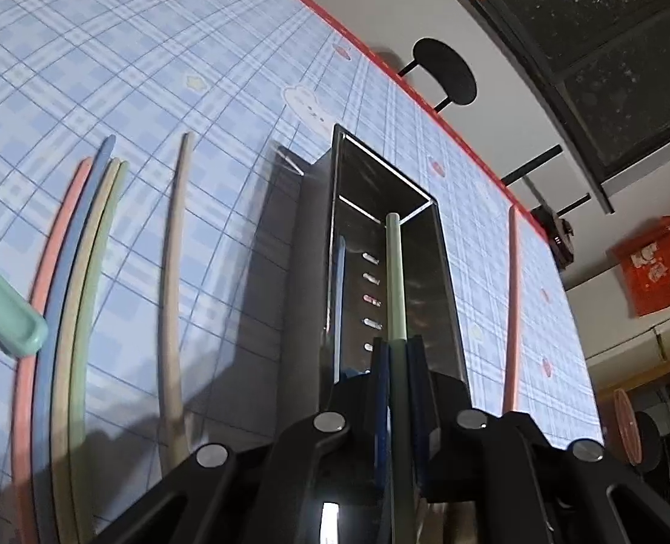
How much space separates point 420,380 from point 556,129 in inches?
59.36

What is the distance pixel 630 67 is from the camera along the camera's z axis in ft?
3.31

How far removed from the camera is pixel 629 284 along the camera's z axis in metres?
1.41

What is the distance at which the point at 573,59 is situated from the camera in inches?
41.94

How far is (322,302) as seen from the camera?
144 millimetres

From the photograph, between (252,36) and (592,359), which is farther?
(592,359)

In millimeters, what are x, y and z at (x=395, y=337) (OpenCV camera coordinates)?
(20, 22, 123)

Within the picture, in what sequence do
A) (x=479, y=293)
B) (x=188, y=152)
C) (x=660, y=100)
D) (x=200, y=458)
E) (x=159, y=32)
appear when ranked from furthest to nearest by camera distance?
(x=660, y=100), (x=479, y=293), (x=159, y=32), (x=188, y=152), (x=200, y=458)

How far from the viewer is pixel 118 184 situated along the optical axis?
0.461 ft

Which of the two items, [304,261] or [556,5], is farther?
[556,5]

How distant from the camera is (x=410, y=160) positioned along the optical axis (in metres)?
0.37

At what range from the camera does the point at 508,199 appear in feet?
1.96

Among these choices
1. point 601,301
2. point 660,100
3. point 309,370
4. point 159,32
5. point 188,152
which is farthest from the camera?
point 601,301

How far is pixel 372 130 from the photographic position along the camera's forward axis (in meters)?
0.34

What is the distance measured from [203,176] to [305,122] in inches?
4.57

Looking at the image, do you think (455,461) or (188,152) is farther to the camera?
(188,152)

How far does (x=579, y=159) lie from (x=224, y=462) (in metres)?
1.67

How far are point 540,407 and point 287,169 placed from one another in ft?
1.08

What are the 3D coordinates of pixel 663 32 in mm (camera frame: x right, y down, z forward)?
(1280, -987, 818)

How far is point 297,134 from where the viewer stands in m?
0.25

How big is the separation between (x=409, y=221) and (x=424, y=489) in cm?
21.6

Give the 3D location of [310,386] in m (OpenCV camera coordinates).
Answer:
(-0.010, 0.041, 0.130)

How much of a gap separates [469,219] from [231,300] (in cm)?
32.5
